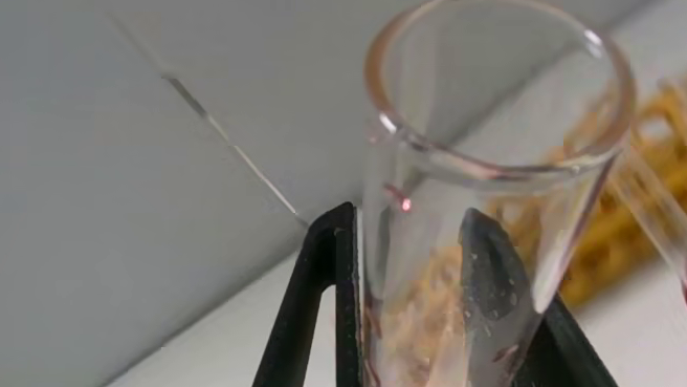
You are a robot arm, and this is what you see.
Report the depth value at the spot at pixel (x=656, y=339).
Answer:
Approximately 39.0 centimeters.
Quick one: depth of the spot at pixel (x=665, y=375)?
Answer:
I'd say 37.2 centimeters.
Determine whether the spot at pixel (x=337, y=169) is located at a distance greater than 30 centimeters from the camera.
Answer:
Yes.
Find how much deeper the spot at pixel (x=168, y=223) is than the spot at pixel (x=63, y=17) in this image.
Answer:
Estimated 10.9 centimeters.
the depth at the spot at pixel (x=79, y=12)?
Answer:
Depth: 47.1 centimeters.
